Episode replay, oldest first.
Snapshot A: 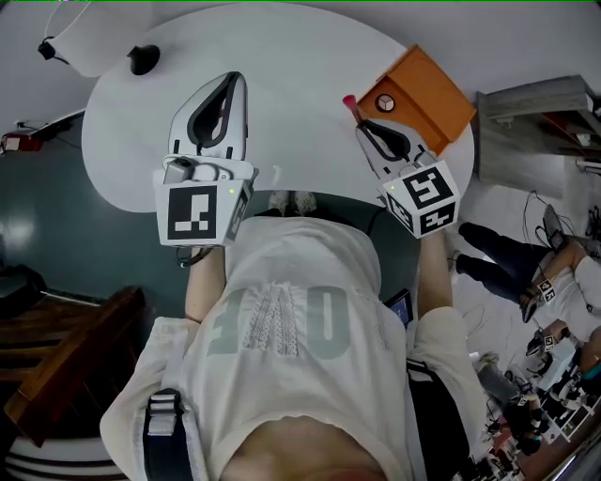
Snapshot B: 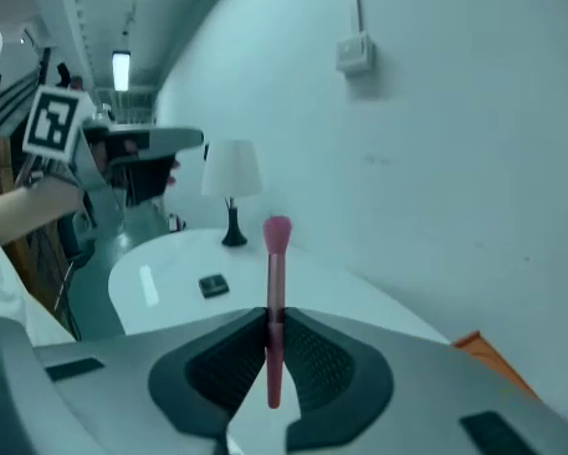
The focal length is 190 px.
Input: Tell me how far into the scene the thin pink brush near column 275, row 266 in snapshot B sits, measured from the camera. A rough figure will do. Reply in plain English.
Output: The thin pink brush near column 275, row 266 in snapshot B sits 115 millimeters from the camera.
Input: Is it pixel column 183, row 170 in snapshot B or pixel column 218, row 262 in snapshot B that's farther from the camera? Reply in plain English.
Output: Of the two, pixel column 183, row 170 in snapshot B and pixel column 218, row 262 in snapshot B, the farther is pixel column 183, row 170 in snapshot B.
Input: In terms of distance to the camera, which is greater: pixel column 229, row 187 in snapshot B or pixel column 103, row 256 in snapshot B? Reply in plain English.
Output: Looking at pixel column 229, row 187 in snapshot B and pixel column 103, row 256 in snapshot B, the one further back is pixel column 103, row 256 in snapshot B.
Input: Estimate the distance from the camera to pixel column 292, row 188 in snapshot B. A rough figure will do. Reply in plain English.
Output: The image puts pixel column 292, row 188 in snapshot B at a depth of 646 millimeters.
